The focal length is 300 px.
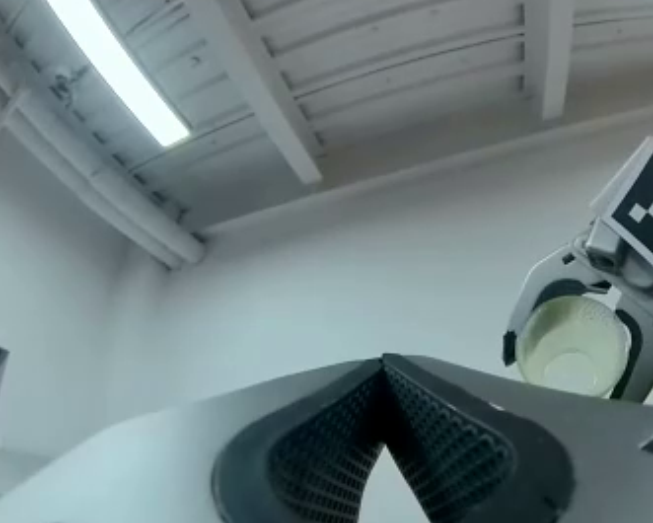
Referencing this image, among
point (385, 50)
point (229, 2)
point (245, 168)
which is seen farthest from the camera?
point (245, 168)

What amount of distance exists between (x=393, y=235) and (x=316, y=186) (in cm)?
64.7

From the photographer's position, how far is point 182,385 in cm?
186.8

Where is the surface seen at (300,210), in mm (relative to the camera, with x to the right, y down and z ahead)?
(-185, -355, 2081)

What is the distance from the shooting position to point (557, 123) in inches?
51.81

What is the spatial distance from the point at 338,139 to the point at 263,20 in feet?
2.942

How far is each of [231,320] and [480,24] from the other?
90.94 inches

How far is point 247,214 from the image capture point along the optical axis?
2.159 m

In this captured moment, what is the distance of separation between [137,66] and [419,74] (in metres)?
1.466

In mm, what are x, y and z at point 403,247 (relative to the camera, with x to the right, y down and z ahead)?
(422, -70, 1608)

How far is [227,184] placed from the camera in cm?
236.3

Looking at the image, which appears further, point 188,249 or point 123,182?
point 188,249

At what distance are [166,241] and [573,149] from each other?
9.121 feet

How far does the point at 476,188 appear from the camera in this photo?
1.544 m

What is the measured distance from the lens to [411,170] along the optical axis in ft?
5.576

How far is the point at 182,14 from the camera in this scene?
4.059 ft

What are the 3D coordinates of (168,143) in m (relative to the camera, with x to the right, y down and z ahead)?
(-0.791, -0.543, 1.336)

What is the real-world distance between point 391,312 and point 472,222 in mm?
659

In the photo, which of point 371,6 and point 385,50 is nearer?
point 371,6

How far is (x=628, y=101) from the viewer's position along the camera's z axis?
3.621 feet

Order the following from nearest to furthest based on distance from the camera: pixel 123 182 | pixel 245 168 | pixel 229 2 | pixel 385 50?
pixel 229 2, pixel 385 50, pixel 123 182, pixel 245 168

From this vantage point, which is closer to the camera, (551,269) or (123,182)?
(551,269)

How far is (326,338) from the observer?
5.203 feet
